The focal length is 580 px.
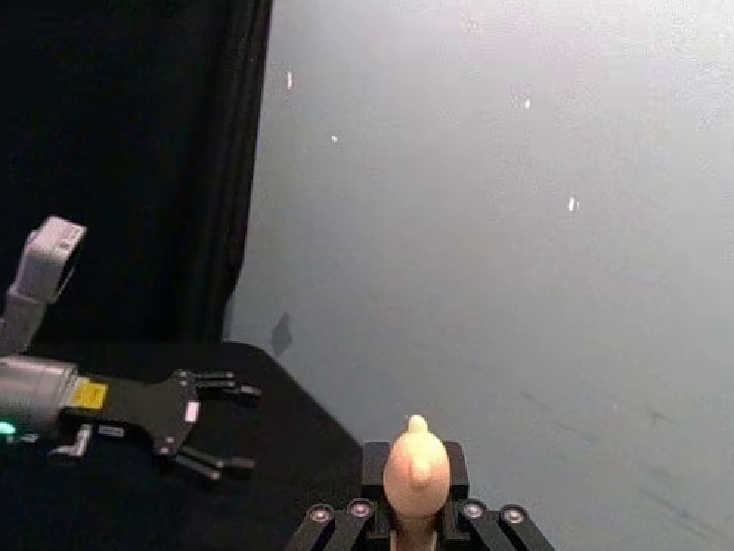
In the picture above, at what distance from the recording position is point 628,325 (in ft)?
1.516

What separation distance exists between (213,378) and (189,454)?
8.3 centimetres

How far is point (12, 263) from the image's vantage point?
3.126ft

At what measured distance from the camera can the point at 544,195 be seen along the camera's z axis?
0.536 meters

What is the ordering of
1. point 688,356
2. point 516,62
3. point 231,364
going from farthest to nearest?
point 231,364
point 516,62
point 688,356

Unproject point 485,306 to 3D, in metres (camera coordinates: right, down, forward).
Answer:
(0.121, 0.032, 0.590)

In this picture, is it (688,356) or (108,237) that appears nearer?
(688,356)

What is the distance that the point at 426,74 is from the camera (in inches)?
26.93

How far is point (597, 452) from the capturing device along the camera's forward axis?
479 mm

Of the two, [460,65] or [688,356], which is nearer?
[688,356]

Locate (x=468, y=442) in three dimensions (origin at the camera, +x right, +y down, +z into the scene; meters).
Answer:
(0.106, 0.173, 0.599)

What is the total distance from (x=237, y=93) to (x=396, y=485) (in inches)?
39.04

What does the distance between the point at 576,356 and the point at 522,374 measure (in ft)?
0.209

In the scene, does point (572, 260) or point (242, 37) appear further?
point (242, 37)

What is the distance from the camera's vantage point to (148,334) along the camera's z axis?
110.4 centimetres

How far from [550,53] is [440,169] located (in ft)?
0.562

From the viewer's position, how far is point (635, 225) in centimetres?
46.0

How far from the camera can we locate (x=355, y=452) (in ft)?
2.365

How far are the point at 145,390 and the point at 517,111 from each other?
16.69 inches

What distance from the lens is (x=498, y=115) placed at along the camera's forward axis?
0.586 meters

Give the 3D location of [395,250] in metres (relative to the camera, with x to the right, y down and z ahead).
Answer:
(0.035, -0.031, 0.717)

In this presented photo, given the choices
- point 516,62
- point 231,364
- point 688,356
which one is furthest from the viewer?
point 231,364

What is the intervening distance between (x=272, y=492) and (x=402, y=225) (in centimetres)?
33.5
